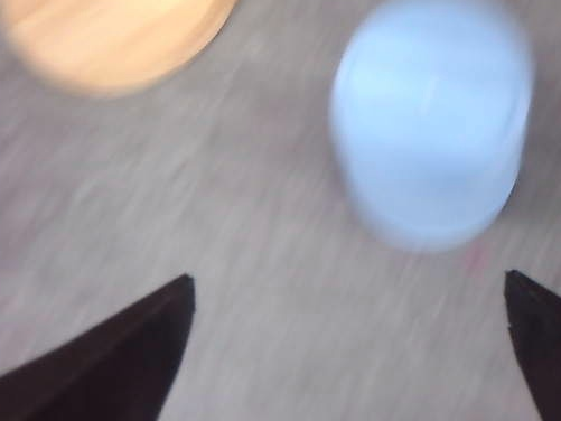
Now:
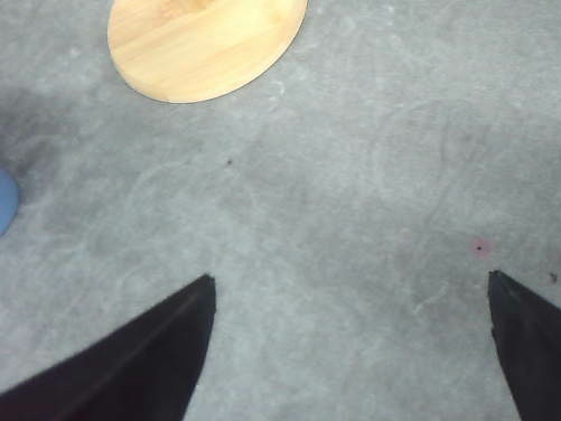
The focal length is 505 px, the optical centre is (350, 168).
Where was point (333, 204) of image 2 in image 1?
[312, 207]
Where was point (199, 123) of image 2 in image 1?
[140, 113]
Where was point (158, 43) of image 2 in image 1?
[69, 12]
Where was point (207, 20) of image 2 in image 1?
out of view
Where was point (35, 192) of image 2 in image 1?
out of view
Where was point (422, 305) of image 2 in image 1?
[421, 316]
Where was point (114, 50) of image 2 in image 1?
[16, 26]
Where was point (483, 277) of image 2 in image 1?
[484, 282]
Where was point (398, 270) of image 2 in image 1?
[392, 279]
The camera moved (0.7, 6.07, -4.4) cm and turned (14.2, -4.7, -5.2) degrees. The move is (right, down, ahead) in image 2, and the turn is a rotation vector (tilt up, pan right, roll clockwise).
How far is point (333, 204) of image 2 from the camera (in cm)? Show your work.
In image 1: (312, 207)
Lens distortion: small
Without the rotation = (312, 207) rotated by (-14.2, 4.7, 5.2) degrees = (343, 336)
Shift in y = 336 - 204 = 132 px
Pixels from centre = 336 - 168 = 168 px
Depth = (focal length * move down - pixels from centre * move ahead) / shift = (505 * 6.07 - 168 * (-4.4)) / 132 = (3065.35 - (-739.2)) / 132 = 3804.55 / 132 = 28.8 cm
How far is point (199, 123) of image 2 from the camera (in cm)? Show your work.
In image 1: (140, 113)
Lens distortion: small
Without the rotation = (140, 113) rotated by (-14.2, 4.7, 5.2) degrees = (187, 222)
Shift in y = 222 - 123 = 99 px
Pixels from centre = 222 - 168 = 54 px
Depth = (focal length * move down - pixels from centre * move ahead) / shift = (505 * 6.07 - 54 * (-4.4)) / 99 = (3065.35 - (-237.6)) / 99 = 3302.95 / 99 = 33.4 cm
